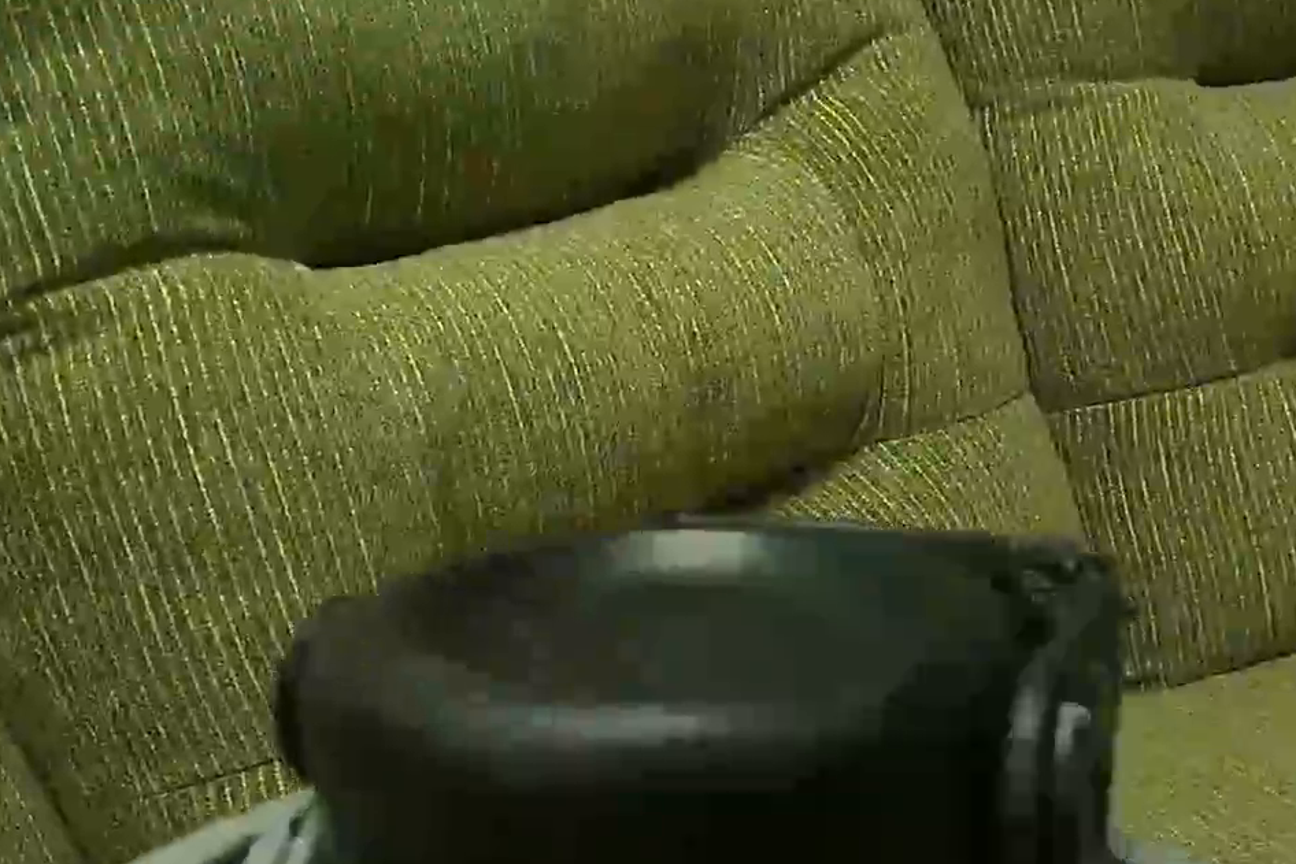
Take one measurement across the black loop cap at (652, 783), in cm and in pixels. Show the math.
Physical size ≈ 5.1 cm
Opposite edges: (320, 798), (1030, 766)
Size in pixels = √((1030 − 320)² + (798 − 766)²) = 711 px
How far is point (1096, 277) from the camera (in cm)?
89.8
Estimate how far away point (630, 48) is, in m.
0.769
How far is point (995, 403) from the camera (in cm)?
86.5
